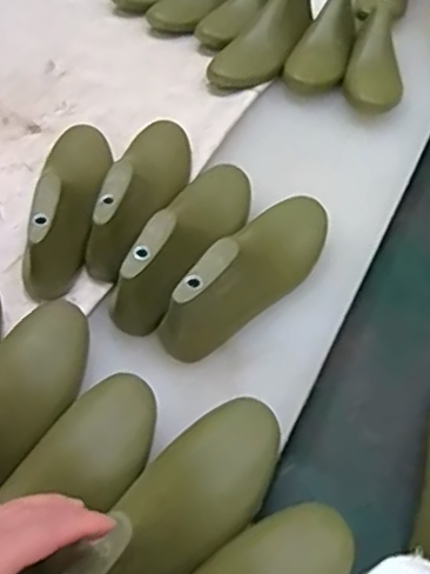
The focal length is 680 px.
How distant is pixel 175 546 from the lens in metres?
0.511

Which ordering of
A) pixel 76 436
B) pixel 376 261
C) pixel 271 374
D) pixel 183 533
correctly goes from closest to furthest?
pixel 183 533 → pixel 76 436 → pixel 271 374 → pixel 376 261

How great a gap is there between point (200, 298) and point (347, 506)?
0.226m

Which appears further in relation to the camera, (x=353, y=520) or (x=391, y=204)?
(x=391, y=204)

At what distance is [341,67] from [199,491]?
0.722 metres

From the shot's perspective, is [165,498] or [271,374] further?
[271,374]

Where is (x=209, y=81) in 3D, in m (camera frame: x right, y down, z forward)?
(-0.008, -0.299, 0.968)

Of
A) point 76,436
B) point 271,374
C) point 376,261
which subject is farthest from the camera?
point 376,261

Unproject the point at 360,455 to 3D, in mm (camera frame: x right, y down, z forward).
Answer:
(136, 158, 670)

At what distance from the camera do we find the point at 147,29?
1.072m

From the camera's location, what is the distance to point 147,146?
2.619 feet

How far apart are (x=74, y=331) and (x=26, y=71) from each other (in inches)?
19.95

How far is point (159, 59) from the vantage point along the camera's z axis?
101.7 centimetres

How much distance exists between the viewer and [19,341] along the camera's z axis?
0.603 meters

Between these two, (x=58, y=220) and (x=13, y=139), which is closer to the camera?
(x=58, y=220)

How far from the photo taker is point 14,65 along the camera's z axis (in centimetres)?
95.8

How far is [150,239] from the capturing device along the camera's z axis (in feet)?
2.116

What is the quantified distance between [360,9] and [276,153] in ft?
1.344

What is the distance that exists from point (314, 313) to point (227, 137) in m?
0.296

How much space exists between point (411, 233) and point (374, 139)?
0.525 ft

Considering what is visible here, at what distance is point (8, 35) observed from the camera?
1.021 m

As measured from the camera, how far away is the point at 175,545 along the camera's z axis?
51.1 centimetres

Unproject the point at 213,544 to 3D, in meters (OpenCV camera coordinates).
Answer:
(-0.003, 0.192, 0.529)
